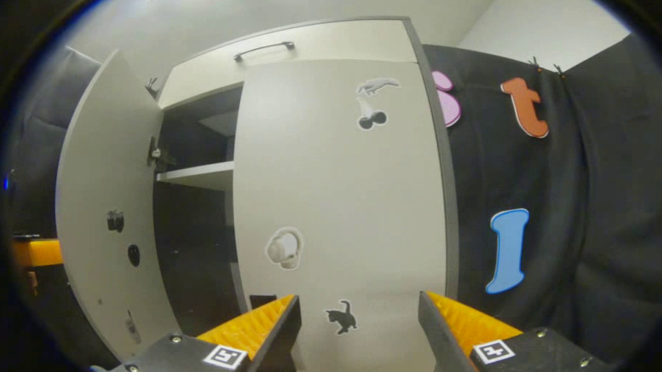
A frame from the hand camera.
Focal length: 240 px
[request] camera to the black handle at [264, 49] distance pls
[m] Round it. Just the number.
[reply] 0.36
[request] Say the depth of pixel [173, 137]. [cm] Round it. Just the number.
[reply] 43
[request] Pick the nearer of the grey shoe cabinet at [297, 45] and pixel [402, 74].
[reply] pixel [402, 74]
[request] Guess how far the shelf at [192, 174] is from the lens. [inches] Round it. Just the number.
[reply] 15
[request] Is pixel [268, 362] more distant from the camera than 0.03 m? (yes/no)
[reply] yes
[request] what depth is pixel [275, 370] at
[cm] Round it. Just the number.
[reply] 8
